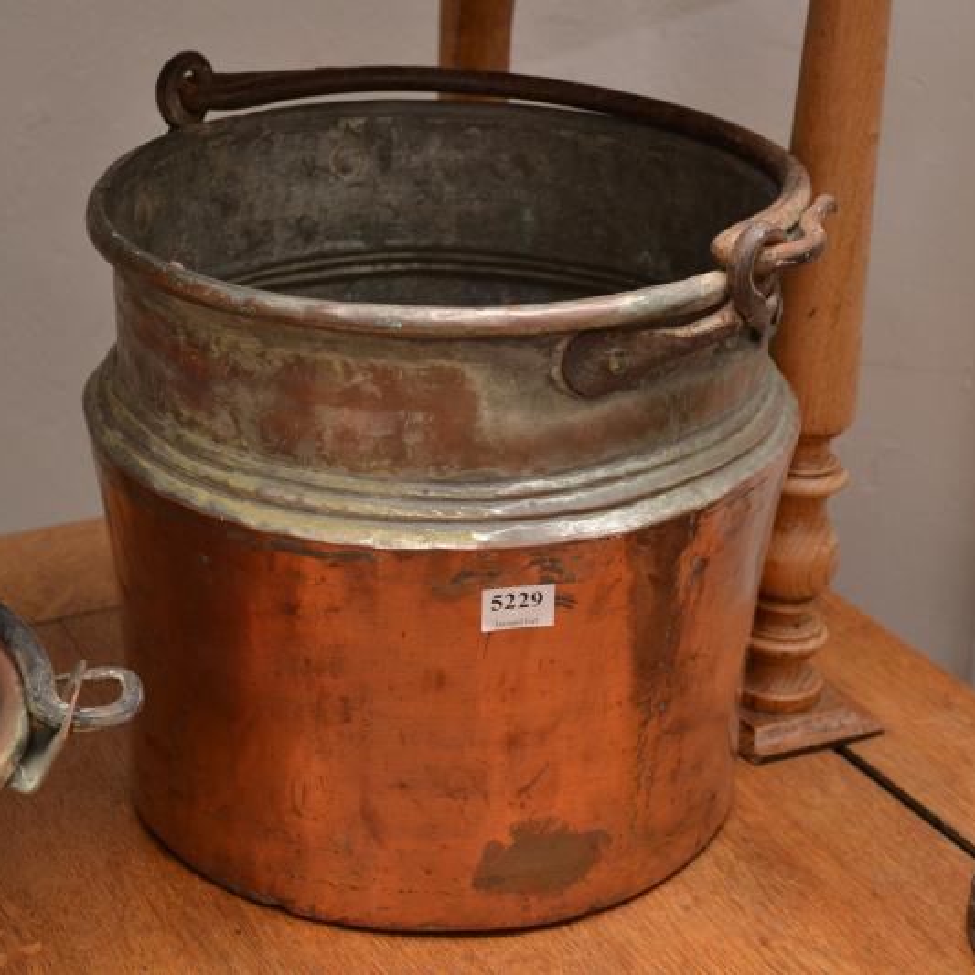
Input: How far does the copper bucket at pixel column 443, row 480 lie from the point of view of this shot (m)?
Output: 1.38 m
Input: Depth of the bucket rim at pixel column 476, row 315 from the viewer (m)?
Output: 1.34 m
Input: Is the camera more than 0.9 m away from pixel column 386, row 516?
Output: yes
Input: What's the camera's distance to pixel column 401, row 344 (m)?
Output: 1.35 m
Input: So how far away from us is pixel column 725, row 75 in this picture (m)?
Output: 2.06 m
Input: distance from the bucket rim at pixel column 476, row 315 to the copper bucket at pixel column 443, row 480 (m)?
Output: 0.08 m
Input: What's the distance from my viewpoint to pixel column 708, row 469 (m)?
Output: 1.42 m
